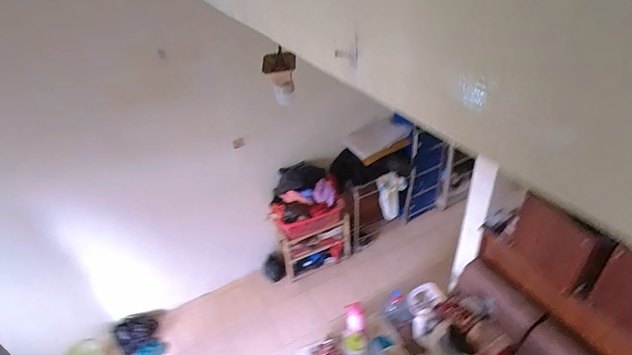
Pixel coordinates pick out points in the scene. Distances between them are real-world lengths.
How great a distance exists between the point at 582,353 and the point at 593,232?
0.710 m

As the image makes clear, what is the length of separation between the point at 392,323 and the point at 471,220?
0.862 metres

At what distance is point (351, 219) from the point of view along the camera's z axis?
2.885m

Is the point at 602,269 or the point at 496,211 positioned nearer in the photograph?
the point at 602,269

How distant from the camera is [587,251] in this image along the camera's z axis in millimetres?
1697

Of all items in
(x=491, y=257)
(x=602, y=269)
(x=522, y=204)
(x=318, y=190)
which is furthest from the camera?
(x=318, y=190)

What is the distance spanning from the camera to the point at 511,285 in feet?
6.979

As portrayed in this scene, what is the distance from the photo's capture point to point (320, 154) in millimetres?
2910

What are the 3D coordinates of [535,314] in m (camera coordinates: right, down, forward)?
(1.233, 0.768, 2.017)

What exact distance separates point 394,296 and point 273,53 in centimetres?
201.9

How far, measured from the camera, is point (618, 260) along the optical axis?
161.2cm

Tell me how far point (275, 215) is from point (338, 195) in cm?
50.9

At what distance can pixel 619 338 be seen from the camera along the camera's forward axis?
5.459ft

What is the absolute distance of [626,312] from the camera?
1.625 meters

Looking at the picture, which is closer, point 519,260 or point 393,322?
point 519,260

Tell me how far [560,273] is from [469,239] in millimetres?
605

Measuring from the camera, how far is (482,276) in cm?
227.8

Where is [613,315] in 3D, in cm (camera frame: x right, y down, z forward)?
(138.9, 64.7, 167.5)

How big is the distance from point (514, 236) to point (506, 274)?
0.794 ft

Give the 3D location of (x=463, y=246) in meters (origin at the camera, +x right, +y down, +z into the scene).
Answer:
(0.988, 0.466, 2.409)

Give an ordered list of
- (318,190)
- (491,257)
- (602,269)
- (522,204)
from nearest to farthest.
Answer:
(602,269) < (522,204) < (491,257) < (318,190)

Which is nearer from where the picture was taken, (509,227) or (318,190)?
(509,227)

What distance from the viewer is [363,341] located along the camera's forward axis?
2.152 m
